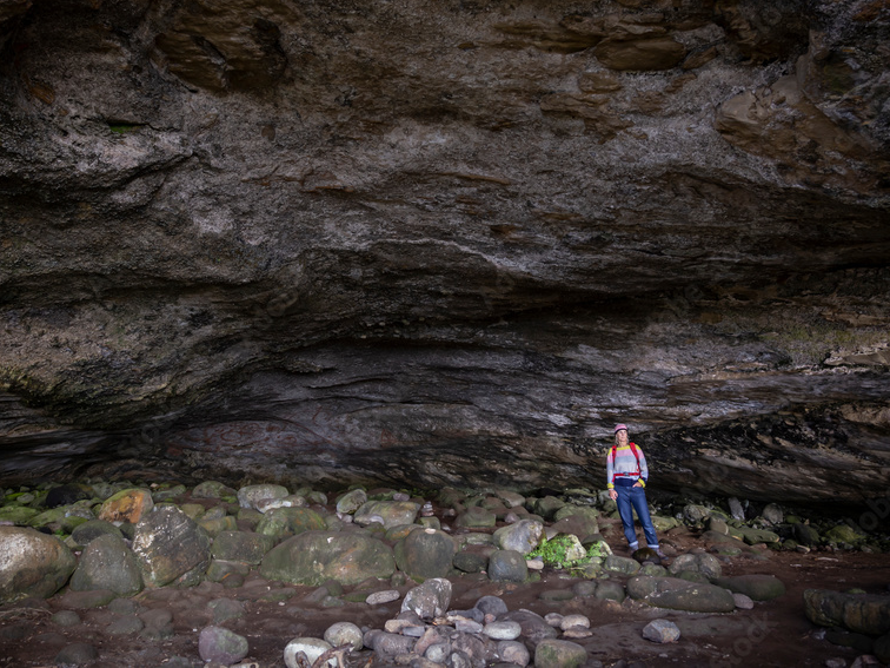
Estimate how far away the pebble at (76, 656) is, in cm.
378.7
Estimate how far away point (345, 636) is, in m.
3.994
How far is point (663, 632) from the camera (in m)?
4.027
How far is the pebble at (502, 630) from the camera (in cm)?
405.7
